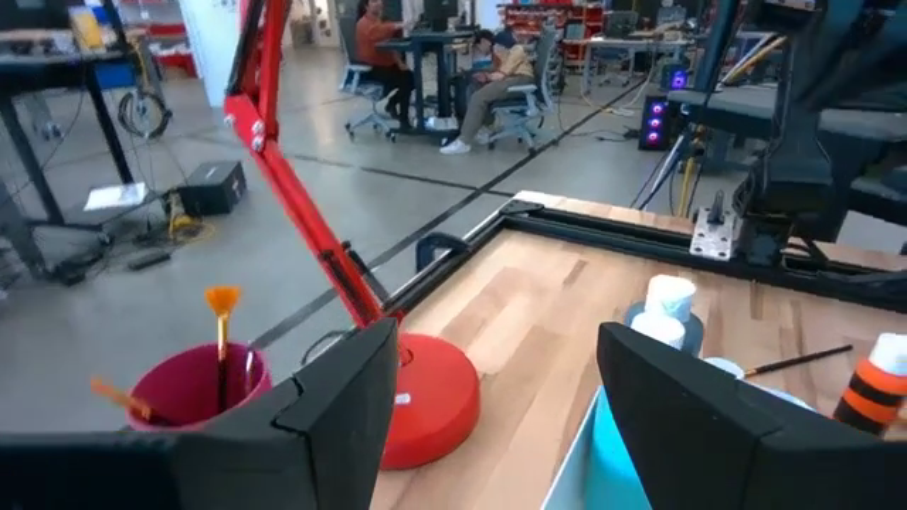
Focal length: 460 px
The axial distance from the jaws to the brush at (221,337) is 0.17 m.
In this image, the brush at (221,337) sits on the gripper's left.
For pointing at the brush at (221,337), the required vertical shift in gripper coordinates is down.
